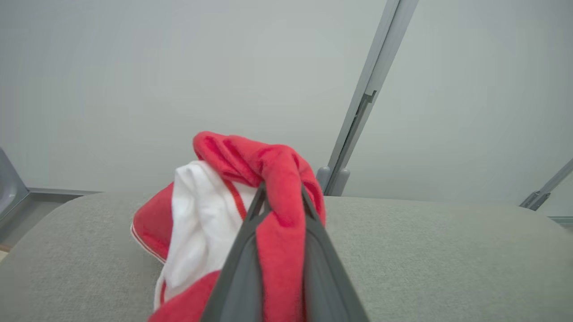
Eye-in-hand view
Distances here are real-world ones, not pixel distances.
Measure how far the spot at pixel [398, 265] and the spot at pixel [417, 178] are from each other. 24.6 inches
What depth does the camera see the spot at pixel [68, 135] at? 20.6 inches
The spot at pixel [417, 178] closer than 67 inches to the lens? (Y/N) Y
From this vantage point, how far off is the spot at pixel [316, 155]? 27.3 inches
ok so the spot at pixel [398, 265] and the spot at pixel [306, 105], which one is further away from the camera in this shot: the spot at pixel [306, 105]
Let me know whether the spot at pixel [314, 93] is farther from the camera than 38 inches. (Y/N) N
